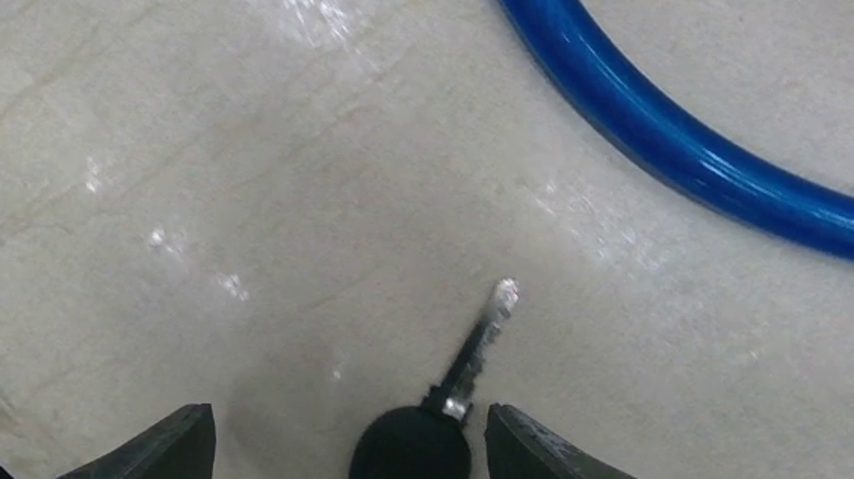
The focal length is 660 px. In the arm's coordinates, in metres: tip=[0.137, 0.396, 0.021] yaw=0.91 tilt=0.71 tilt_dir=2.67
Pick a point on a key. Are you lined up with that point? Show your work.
Key: pixel (445, 407)
Going straight down, the gripper lands at: (356, 416)
Offset right in the image ≈ 0.021 m
Offset up in the image ≈ 0.004 m
Image right, in the arm's axes = (cos(yaw), sin(yaw)) = (cos(0.91), sin(0.91)) = (0.614, 0.790)
Image up, in the arm's axes = (-sin(yaw), cos(yaw)) = (-0.790, 0.614)
Move = offset right × image right + offset up × image up = 0.021 × (0.614, 0.790) + 0.004 × (-0.790, 0.614) = (0.010, 0.019) m
Goal = tip + move = (0.137, 0.396) + (0.010, 0.019) = (0.147, 0.415) m
Length of the move = √(0.010² + 0.019²) = 0.021 m
Lined up (within 0.02 m)? 0.021 ≥ 0.02, so no
